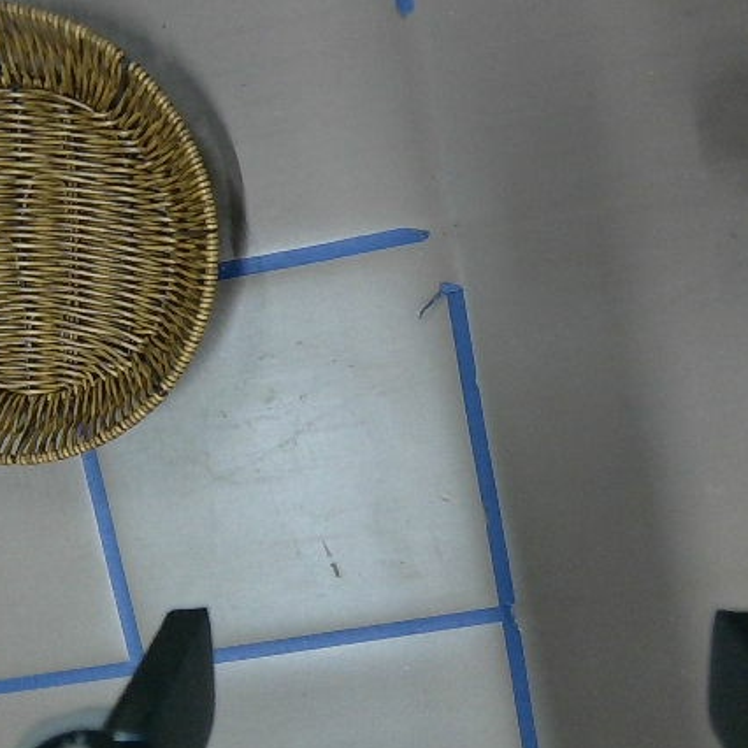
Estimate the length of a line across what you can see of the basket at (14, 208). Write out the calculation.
True size ≈ 24.7 cm
Edges: (14, 6), (14, 462)
Size in the image = 462 − 6 = 456 px
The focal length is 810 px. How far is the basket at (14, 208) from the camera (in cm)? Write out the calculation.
Distance from the camera = focal length × true size ÷ size in the image = 810 × 24.7 ÷ 456 = 43.9 cm
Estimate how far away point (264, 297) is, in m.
0.48
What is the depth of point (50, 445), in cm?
46.7
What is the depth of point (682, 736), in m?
0.51
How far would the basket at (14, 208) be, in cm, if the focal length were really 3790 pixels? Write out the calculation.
Distance from the camera = focal length × true size ÷ size in the image = 3790 × 24.7 ÷ 456 = 205.3 cm
